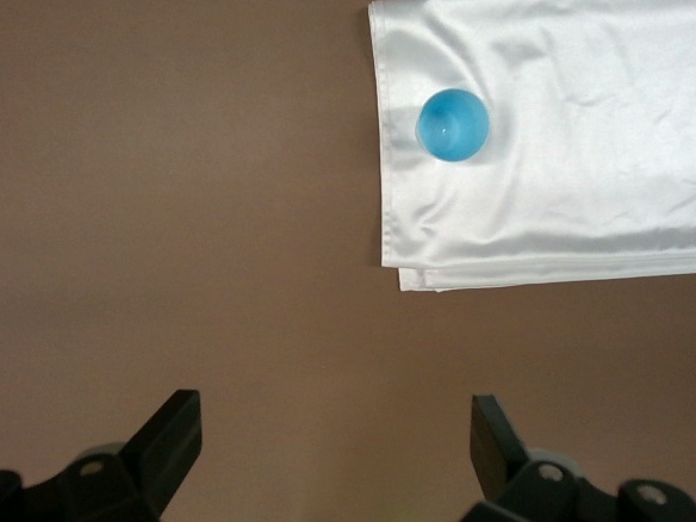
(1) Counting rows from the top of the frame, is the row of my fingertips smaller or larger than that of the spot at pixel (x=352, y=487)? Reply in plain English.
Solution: The row number is smaller for the fingertips.
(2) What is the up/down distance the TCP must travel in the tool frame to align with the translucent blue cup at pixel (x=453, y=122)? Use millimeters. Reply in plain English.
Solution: You need 155 mm up.
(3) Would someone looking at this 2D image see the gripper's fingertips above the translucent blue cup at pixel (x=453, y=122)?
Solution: No.
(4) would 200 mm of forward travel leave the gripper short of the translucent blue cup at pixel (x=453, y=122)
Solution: Yes.
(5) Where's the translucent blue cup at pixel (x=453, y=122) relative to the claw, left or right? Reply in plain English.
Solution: The answer is right.
